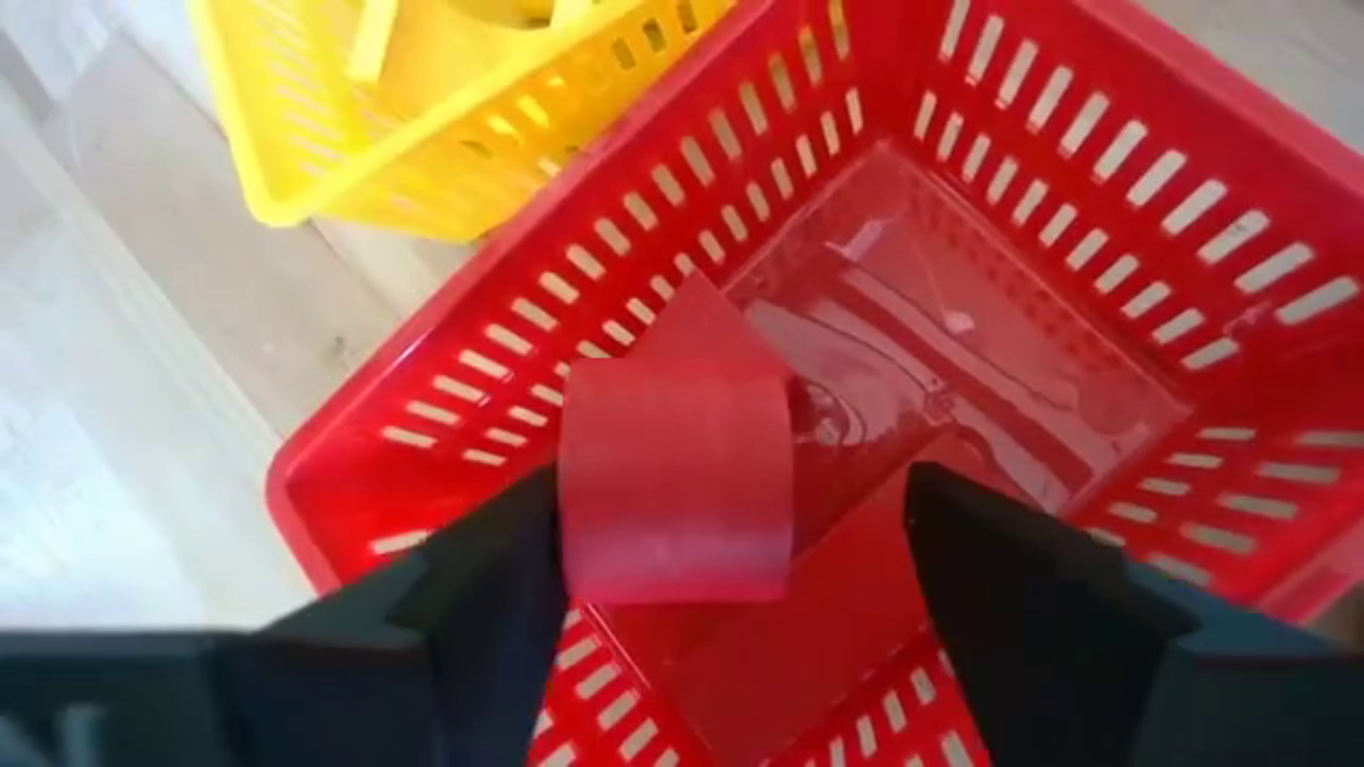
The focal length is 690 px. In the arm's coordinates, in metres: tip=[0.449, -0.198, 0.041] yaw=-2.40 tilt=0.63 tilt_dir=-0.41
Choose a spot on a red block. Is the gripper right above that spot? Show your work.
Red block: at (672, 480)
Going straight down, the gripper lands at: (745, 495)
Gap right in the image ≈ -0.007 m
Gap up in the image ≈ 0.001 m
Image right, in the arm's axes = (cos(yaw), sin(yaw)) = (cos(-2.40), sin(-2.40)) = (-0.737, -0.675)
Image up, in the arm's axes = (-sin(yaw), cos(yaw)) = (0.675, -0.737)
Move = gap right · image right + gap up · image up = -0.007 · (-0.737, -0.675) + 0.001 · (0.675, -0.737) = (0.006, 0.004) m
Target = tip + move = (0.449, -0.198) + (0.006, 0.004) = (0.455, -0.194) m
Distance to move = √(0.006² + 0.004²) = 0.007 m
Lined up (within 0.02 m)? 0.007 < 0.02, so yes
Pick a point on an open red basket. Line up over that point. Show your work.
Open red basket: at (1194, 320)
Going straight down, the gripper lands at: (745, 495)
Gap right in the image ≈ 0.081 m
Gap up in the image ≈ 0.033 m
Image right, in the arm's axes = (cos(yaw), sin(yaw)) = (cos(-2.40), sin(-2.40)) = (-0.737, -0.675)
Image up, in the arm's axes = (-sin(yaw), cos(yaw)) = (0.675, -0.737)
Move = gap right · image right + gap up · image up = 0.081 · (-0.737, -0.675) + 0.033 · (0.675, -0.737) = (-0.037, -0.079) m
Target = tip + move = (0.449, -0.198) + (-0.037, -0.079) = (0.412, -0.277) m
Distance to move = √((-0.037)² + (-0.079)²) = 0.087 m
Lined up before moving (within 0.02 m)? 0.087 ≥ 0.02, so no
